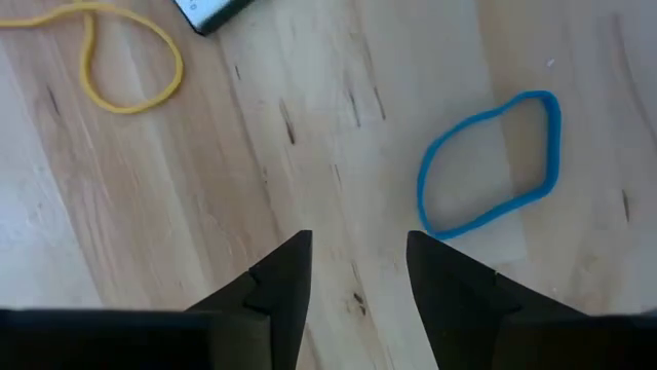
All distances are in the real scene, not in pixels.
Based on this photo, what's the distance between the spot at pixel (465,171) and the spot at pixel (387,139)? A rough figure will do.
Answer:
Roughly 34 mm
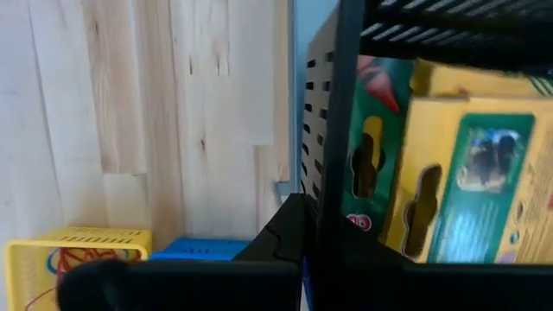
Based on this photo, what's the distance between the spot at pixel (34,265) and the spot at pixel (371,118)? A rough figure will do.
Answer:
Roughly 330 mm
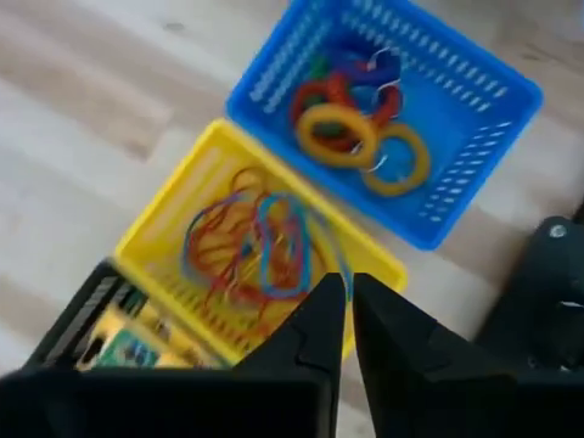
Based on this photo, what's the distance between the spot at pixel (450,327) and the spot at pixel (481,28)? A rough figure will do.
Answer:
Roughly 217 mm
